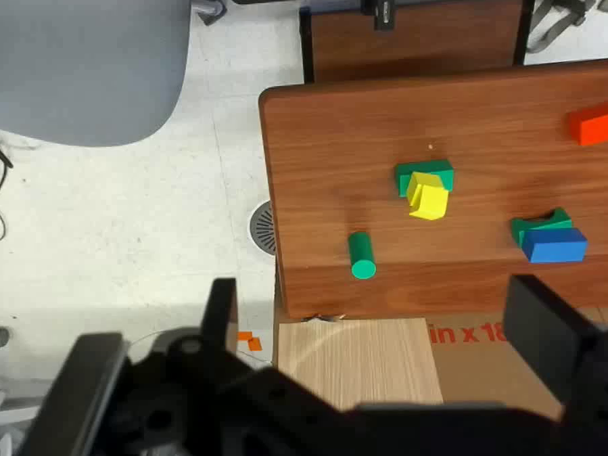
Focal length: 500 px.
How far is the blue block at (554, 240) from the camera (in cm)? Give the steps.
Actual size ≈ 4.2 cm
Edges: (554, 228), (555, 262)
Size in the image = √((555 - 554)² + (262 - 228)²) = 34 px
Distance from the camera = focal length · actual size / size in the image = 500 · 4.2 / 34 = 61.8 cm
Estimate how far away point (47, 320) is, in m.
1.892
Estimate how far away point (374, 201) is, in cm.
61.7
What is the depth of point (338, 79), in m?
1.289
